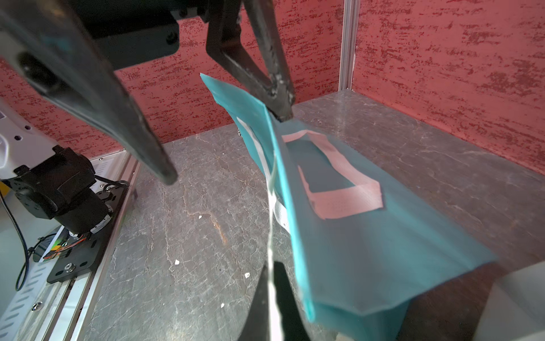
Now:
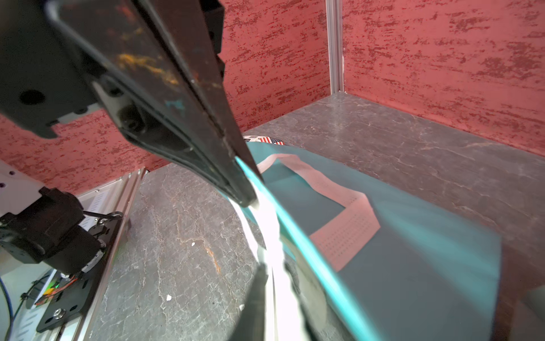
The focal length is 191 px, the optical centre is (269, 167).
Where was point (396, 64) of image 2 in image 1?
[406, 68]
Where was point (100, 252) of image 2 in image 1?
[108, 216]
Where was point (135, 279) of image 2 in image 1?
[143, 244]
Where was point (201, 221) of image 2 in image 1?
[208, 197]
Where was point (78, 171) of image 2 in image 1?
[83, 137]
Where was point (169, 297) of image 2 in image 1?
[177, 262]
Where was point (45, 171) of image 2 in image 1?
[49, 133]
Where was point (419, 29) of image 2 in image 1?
[433, 36]
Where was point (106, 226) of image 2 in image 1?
[112, 193]
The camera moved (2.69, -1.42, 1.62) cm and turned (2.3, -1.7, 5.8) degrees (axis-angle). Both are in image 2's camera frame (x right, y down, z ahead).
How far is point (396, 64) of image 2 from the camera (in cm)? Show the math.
Same point in image 1: (406, 68)
Lens distortion: small, but non-square pixels can throw off triangulation
Depth by eye ≈ 48.9 cm
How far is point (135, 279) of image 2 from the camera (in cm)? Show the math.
Same point in image 1: (143, 244)
Lens distortion: small, but non-square pixels can throw off triangulation
Depth by eye ≈ 31.5 cm
